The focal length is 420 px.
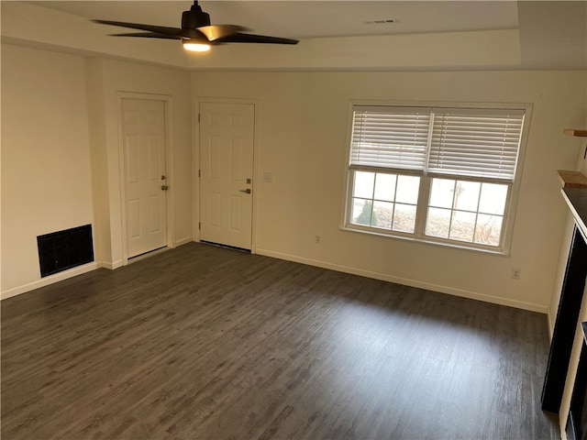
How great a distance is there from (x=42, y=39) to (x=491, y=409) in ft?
15.0

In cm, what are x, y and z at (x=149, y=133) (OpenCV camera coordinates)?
(-181, -109, 530)

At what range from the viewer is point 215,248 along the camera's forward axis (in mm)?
5969

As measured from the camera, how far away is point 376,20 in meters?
3.51

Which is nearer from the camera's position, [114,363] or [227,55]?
[114,363]

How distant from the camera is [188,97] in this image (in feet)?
18.8

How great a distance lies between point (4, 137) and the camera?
152 inches

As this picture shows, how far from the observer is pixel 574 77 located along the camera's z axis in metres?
3.82

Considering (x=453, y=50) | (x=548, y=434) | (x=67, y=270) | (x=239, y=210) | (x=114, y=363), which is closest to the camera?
(x=548, y=434)

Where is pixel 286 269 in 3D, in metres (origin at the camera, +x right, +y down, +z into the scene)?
(-0.09, 0.62, 5.32)

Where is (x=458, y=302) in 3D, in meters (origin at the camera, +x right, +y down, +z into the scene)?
(1.77, 0.88, 4.52)

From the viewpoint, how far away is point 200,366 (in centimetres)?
318

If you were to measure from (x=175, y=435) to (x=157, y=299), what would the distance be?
197 cm

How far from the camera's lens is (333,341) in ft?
11.9

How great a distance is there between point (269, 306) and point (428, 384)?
1.72 m

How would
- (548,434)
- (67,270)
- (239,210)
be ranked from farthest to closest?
1. (239,210)
2. (67,270)
3. (548,434)

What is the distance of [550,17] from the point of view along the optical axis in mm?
1644

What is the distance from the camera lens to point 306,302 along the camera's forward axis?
437cm

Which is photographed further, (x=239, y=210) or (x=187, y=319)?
(x=239, y=210)

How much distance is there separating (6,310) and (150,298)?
1.26m

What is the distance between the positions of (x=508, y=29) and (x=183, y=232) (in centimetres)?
461

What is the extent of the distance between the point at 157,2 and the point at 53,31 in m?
1.19

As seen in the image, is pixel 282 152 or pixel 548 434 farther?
pixel 282 152
